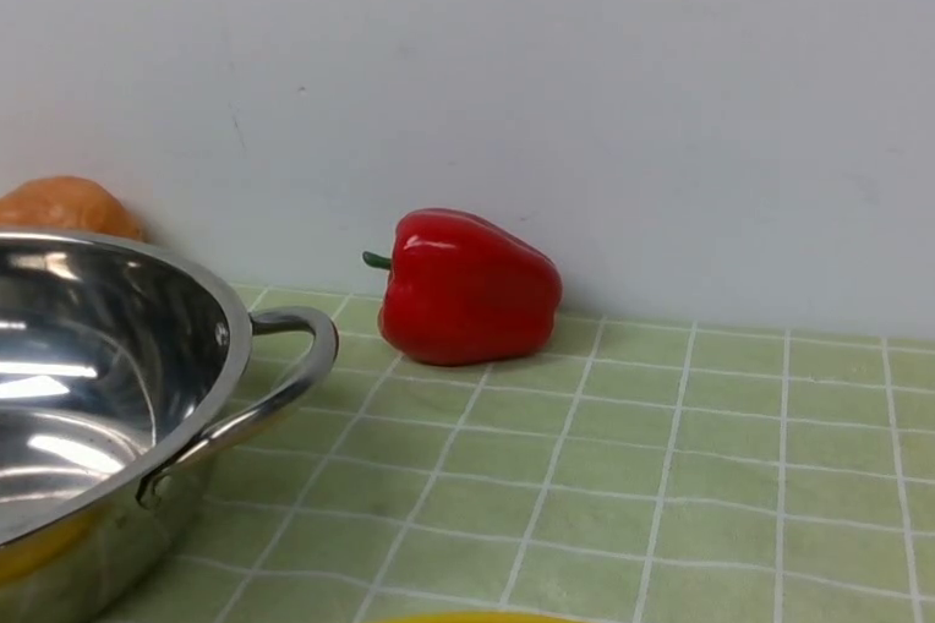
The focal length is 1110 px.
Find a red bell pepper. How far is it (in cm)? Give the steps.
Location: (471, 296)
Opposite edges: (384, 296), (556, 269)
Span in pixels = √((556 − 384)² + (296 − 269)²) = 174 px
True span ≈ 8.3 cm
Distance = focal length × true span / span in pixels = 1110 × 8.3 / 174 = 52.9 cm
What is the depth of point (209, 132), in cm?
57.5
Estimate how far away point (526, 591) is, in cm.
39.6
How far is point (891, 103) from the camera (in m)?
0.488
